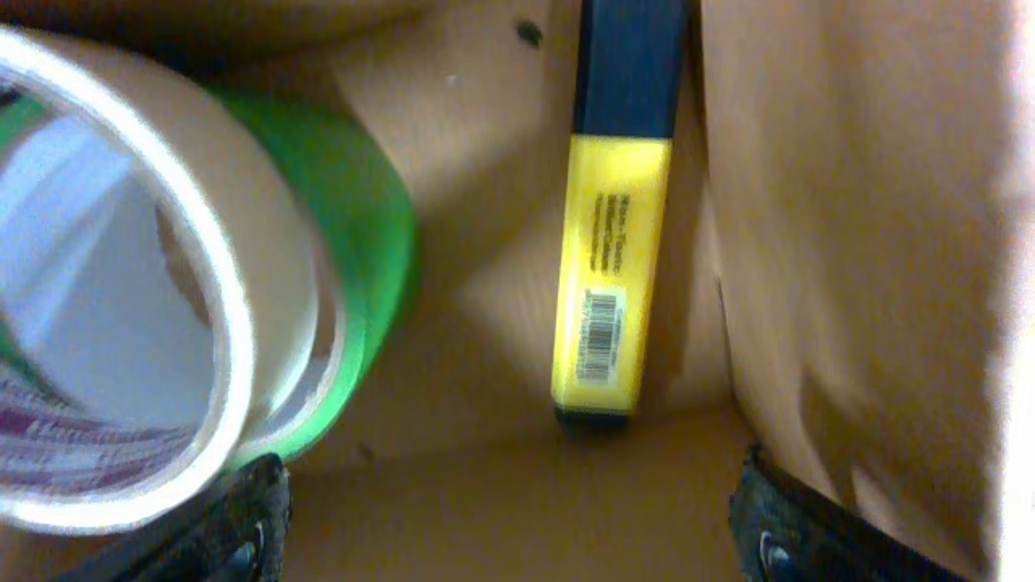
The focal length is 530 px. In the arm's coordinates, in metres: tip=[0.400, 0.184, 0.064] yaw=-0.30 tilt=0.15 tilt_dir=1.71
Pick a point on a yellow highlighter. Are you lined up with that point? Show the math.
Yellow highlighter: at (631, 42)
Going straight down, the gripper lands at: (528, 336)
Gap right in the image ≈ 0.023 m
Gap up in the image ≈ 0.080 m
Image right, in the arm's axes = (cos(yaw), sin(yaw)) = (cos(-0.30), sin(-0.30)) = (0.955, -0.296)
Image up, in the arm's axes = (-sin(yaw), cos(yaw)) = (0.296, 0.955)
Move = gap right · image right + gap up · image up = 0.023 · (0.955, -0.296) + 0.080 · (0.296, 0.955) = (0.046, 0.070) m
Target = tip + move = (0.400, 0.184) + (0.046, 0.070) = (0.446, 0.254) m
Distance to move = √(0.046² + 0.070²) = 0.084 m
Lined up (within 0.02 m)? 0.084 ≥ 0.02, so no
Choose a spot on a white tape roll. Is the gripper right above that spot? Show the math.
White tape roll: at (220, 188)
Going straight down, the gripper lands at: (528, 336)
Gap right in the image ≈ -0.047 m
Gap up in the image ≈ 0.051 m
Image right, in the arm's axes = (cos(yaw), sin(yaw)) = (cos(-0.30), sin(-0.30)) = (0.955, -0.296)
Image up, in the arm's axes = (-sin(yaw), cos(yaw)) = (0.296, 0.955)
Move = gap right · image right + gap up · image up = -0.047 · (0.955, -0.296) + 0.051 · (0.296, 0.955) = (-0.030, 0.063) m
Target = tip + move = (0.400, 0.184) + (-0.030, 0.063) = (0.370, 0.247) m
Distance to move = √((-0.030)² + 0.063²) = 0.070 m
Lined up (within 0.02 m)? 0.070 ≥ 0.02, so no
